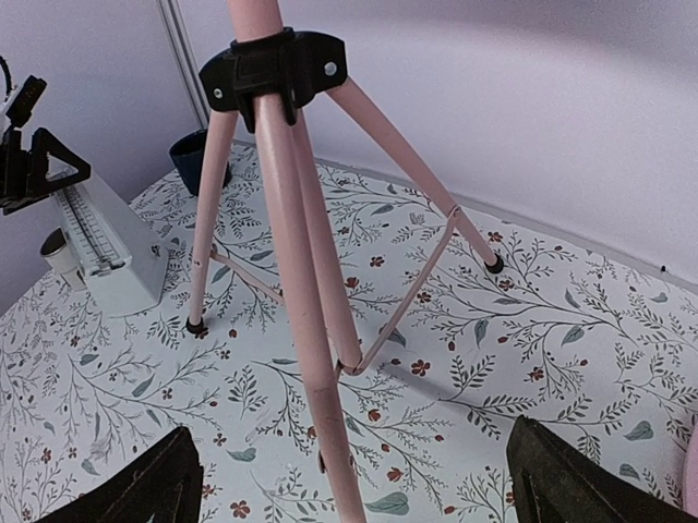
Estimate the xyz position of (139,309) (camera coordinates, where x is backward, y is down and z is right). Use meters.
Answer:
(-0.418, 0.065, -0.268)

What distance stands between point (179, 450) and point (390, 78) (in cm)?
47.8

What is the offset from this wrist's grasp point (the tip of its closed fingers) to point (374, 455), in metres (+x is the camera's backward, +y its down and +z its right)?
(-0.178, 0.106, 0.018)

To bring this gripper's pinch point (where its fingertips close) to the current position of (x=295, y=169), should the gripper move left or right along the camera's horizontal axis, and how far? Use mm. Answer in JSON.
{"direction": "left", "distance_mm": 20}

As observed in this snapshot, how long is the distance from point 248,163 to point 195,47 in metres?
0.292

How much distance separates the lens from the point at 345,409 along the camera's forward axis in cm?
30.4

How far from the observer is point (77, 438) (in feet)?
0.977

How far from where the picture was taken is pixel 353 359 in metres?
0.275

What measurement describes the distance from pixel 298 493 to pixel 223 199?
0.451 meters

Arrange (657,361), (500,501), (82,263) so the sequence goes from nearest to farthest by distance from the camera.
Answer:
(500,501)
(657,361)
(82,263)

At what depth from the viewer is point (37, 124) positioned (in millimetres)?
471

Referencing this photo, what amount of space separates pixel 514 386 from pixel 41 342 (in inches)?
23.64

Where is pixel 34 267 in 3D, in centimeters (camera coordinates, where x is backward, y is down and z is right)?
(-55.0, 1.7, -62.3)

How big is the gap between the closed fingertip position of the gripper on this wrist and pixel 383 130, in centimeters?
14.9

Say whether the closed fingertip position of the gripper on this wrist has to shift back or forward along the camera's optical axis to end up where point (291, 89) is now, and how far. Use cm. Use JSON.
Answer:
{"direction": "forward", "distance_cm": 2.5}

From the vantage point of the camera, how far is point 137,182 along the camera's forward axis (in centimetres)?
69.4

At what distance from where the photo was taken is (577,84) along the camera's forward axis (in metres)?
0.309

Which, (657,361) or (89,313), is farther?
(89,313)

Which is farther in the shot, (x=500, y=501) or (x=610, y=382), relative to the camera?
(x=610, y=382)

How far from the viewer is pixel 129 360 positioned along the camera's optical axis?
368mm

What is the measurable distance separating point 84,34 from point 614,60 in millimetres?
803

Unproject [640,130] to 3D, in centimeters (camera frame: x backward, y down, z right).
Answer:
(-29.0, -13.5, 30.4)

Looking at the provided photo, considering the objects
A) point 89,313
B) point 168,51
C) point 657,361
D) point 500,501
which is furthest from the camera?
point 168,51

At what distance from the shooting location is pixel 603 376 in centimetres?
27.7

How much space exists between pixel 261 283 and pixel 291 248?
292mm

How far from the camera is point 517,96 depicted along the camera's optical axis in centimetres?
36.4
